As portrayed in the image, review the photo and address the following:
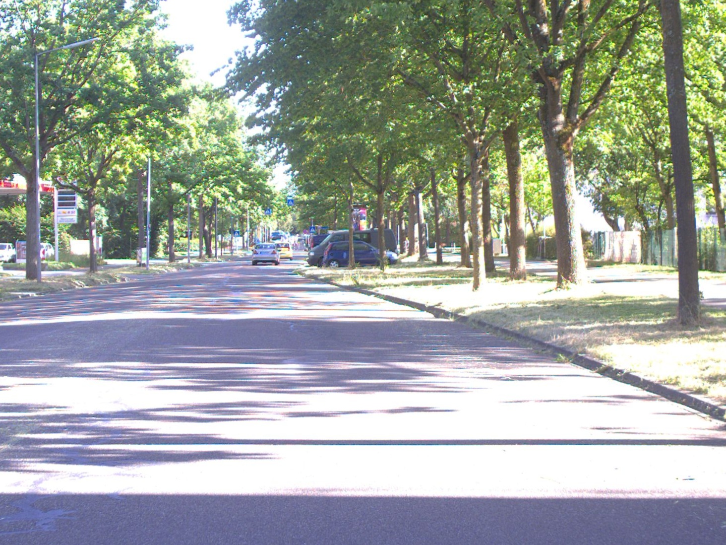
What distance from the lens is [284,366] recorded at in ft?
65.9

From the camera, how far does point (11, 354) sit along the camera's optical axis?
73.2 ft

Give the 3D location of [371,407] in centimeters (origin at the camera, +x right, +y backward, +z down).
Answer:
(7, -1524, 120)

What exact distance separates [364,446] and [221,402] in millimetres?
3564

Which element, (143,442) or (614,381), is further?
(614,381)

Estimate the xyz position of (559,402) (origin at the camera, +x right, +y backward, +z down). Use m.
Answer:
(1.79, -15.52, 1.18)

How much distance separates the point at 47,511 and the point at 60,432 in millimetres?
3772

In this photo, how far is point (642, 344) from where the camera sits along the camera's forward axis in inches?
847

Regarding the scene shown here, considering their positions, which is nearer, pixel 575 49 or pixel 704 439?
pixel 704 439

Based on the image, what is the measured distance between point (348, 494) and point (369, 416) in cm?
441

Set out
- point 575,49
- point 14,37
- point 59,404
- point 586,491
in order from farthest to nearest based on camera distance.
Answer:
point 14,37, point 575,49, point 59,404, point 586,491

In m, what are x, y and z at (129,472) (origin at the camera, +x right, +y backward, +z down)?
(-1.53, -11.12, 1.30)

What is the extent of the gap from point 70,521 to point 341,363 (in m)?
11.4

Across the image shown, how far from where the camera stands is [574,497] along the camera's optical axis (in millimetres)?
10059

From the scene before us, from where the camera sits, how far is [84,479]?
10672 millimetres

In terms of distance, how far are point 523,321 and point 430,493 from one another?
18269 mm

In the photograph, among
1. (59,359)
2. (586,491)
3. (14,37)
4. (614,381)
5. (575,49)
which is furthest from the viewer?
(14,37)

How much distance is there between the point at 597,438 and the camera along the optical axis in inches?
507

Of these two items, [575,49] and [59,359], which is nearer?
[59,359]

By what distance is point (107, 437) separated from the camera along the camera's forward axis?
510 inches

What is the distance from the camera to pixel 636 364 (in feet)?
62.8

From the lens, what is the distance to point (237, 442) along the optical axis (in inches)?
497

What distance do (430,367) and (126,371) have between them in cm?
354
